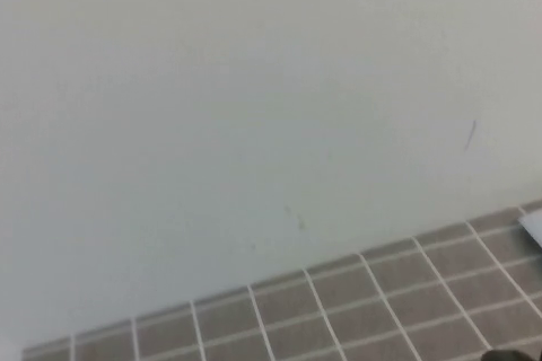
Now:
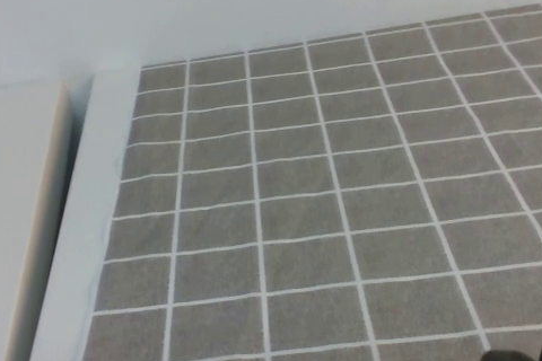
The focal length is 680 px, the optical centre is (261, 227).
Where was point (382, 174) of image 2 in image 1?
out of view
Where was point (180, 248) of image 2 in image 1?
out of view
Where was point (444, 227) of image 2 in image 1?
out of view
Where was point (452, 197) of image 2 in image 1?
out of view
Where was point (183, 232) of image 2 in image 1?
out of view
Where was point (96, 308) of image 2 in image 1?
out of view
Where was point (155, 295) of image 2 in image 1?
out of view
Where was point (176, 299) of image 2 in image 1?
out of view
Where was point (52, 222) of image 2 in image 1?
out of view
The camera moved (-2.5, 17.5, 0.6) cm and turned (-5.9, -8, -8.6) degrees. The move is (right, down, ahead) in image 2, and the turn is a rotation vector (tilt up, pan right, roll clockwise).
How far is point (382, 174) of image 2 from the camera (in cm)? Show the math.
Match in image 1: out of view, so can't triangulate
Depth ≈ 44.2 cm
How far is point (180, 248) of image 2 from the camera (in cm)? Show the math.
Match in image 1: out of view, so can't triangulate
Depth ≈ 41.5 cm
